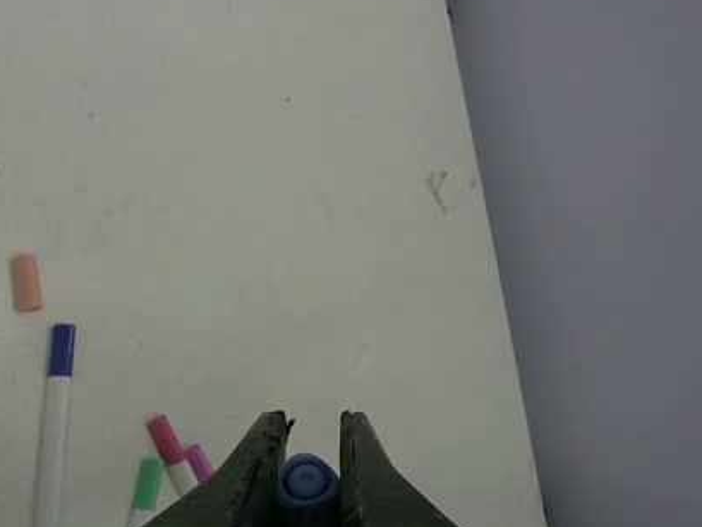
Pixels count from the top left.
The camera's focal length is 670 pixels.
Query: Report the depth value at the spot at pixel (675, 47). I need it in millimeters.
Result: 682 millimeters
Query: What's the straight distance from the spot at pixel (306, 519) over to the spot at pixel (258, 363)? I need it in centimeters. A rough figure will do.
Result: 37 centimeters
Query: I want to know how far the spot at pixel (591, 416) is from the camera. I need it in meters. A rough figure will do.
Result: 0.75 meters
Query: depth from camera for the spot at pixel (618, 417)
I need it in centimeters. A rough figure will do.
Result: 73 centimeters
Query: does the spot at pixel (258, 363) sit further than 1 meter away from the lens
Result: no
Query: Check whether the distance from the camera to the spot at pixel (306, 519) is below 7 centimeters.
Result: no
